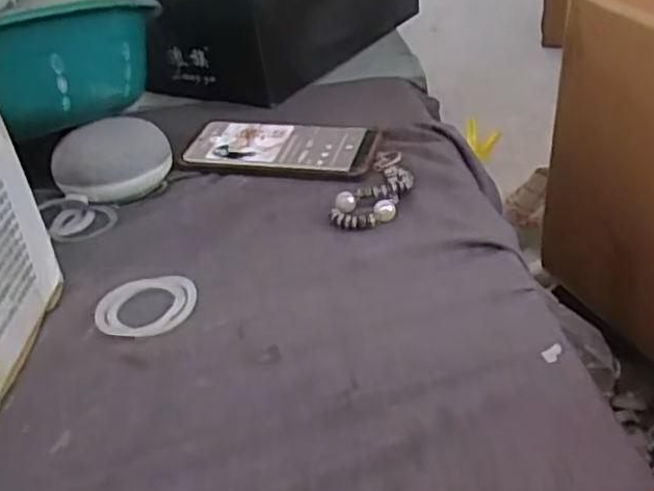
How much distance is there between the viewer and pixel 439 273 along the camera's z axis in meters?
0.482

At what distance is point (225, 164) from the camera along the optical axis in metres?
0.629

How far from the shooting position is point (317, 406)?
15.44 inches

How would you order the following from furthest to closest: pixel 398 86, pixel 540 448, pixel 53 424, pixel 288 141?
pixel 398 86
pixel 288 141
pixel 53 424
pixel 540 448

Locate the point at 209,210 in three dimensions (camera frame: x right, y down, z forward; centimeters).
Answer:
(-9.2, -2.7, 57.0)

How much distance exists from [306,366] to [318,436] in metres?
0.051

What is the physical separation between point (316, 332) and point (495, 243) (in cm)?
14.6

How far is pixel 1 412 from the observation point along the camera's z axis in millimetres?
421

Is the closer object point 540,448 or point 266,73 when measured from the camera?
point 540,448

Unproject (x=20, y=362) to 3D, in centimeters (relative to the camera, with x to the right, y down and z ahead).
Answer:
(-18.8, 7.2, 44.8)

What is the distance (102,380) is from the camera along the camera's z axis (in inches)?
16.94

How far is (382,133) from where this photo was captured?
0.642 m

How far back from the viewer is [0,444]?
15.71 inches

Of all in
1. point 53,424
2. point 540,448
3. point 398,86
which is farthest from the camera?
point 398,86

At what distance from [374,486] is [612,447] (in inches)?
4.50

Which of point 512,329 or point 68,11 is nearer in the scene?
point 512,329

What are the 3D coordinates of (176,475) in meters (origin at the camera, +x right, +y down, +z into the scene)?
(-0.075, 0.115, 0.364)

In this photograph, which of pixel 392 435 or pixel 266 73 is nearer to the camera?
pixel 392 435

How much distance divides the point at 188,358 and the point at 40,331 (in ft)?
0.373

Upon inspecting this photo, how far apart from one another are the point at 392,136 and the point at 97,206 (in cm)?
25.7

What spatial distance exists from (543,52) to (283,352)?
2239mm

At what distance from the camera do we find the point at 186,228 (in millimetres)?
547

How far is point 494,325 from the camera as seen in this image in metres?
0.440
